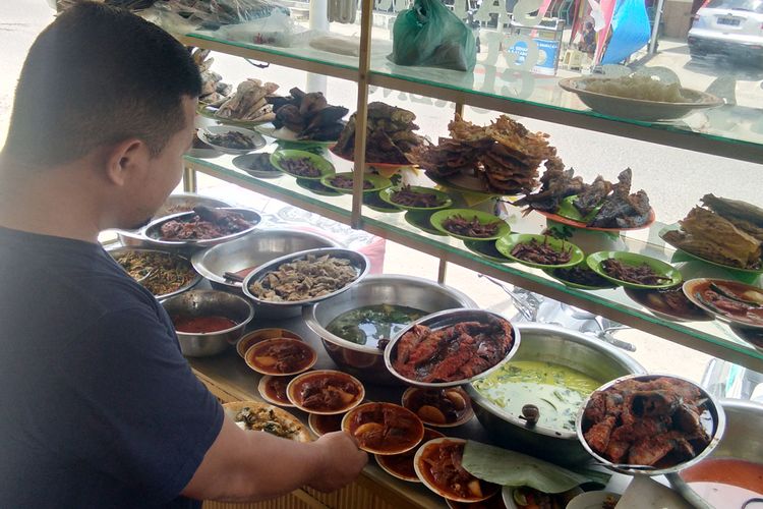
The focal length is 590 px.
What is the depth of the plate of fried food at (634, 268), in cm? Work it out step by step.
Edge pixels: (586, 263), (682, 277)
Physical span ≈ 28.5 cm
Apparent span = √((682 - 586)² + (277 - 263)²) = 97 px
Distance from the camera = focal length × physical span / apparent span = 590 × 28.5 / 97 = 173.4 cm
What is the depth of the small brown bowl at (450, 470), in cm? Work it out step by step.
Edge pixels: (432, 439), (476, 503)
Physical span ≈ 23.1 cm
Apparent span = √((476 - 432)² + (503 - 439)²) = 78 px
Distance from the camera = focal length × physical span / apparent span = 590 × 23.1 / 78 = 174.7 cm
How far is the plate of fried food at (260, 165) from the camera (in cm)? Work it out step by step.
Edge pixels: (232, 160), (282, 175)
Physical span ≈ 24.6 cm
Apparent span = √((282 - 232)² + (175 - 160)²) = 52 px
Distance from the camera = focal length × physical span / apparent span = 590 × 24.6 / 52 = 279.1 cm
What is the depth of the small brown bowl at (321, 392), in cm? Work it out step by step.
Edge pixels: (286, 392), (365, 392)
Physical span ≈ 28.5 cm
Apparent span = 365 - 286 = 79 px
Distance from the camera = focal length × physical span / apparent span = 590 × 28.5 / 79 = 212.8 cm
